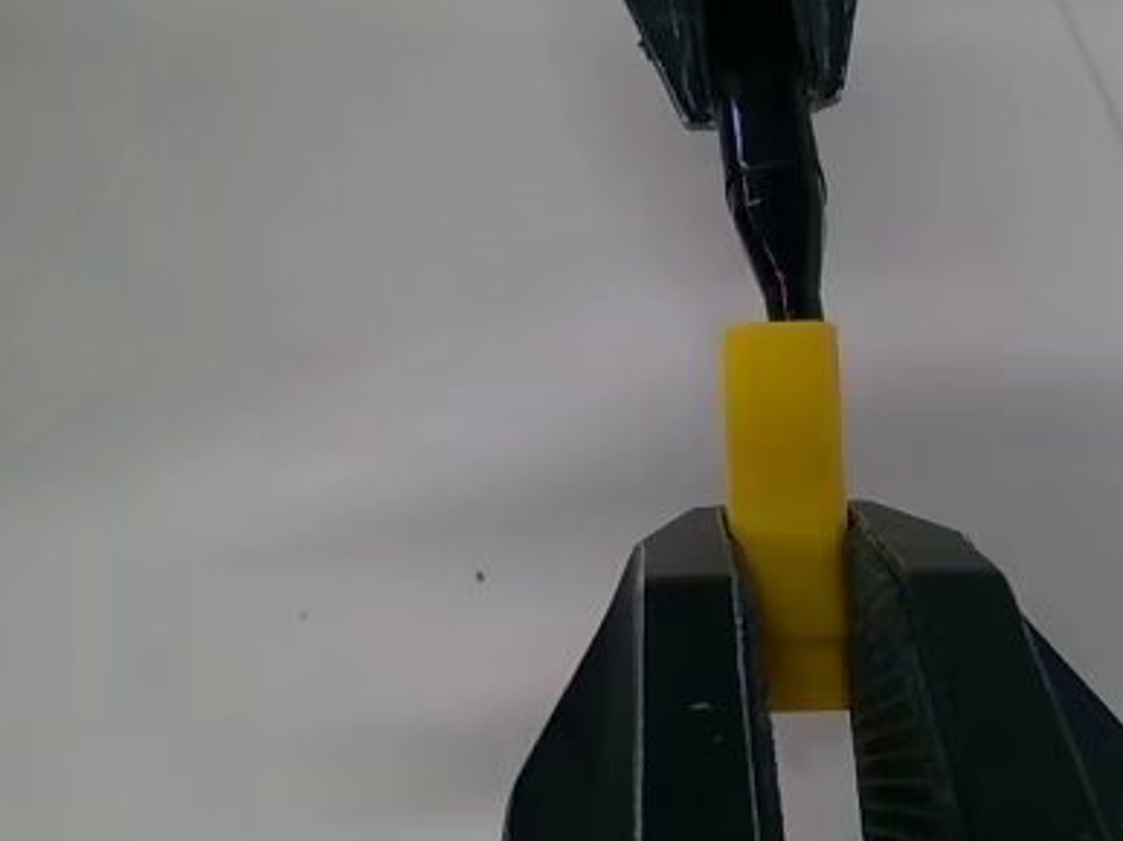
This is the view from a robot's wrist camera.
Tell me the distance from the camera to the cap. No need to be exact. 0.09 meters
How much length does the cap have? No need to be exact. 0.03 meters
